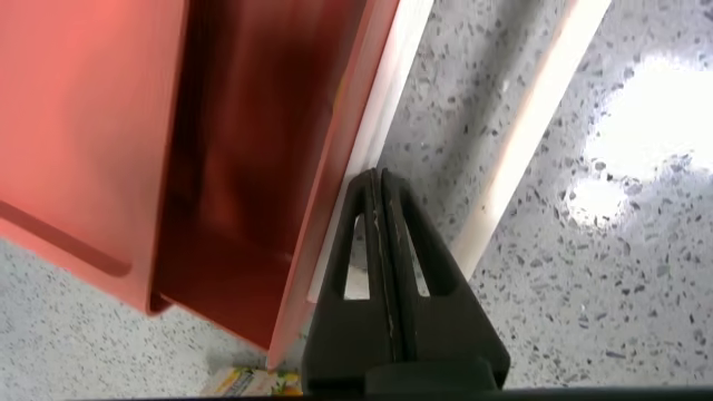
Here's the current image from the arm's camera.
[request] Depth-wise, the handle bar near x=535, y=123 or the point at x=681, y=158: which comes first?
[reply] The handle bar near x=535, y=123, it seems.
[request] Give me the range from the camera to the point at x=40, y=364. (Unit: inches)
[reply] It's about 12.3 inches away.
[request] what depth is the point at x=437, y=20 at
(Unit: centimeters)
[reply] Approximately 14.9 centimeters.
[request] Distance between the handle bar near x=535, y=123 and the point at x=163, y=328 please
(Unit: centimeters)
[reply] Best guess: 26.1 centimeters.
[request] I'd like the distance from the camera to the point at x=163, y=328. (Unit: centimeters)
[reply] Somewhere near 25.1 centimeters.
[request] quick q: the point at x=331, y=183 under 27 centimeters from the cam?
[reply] yep
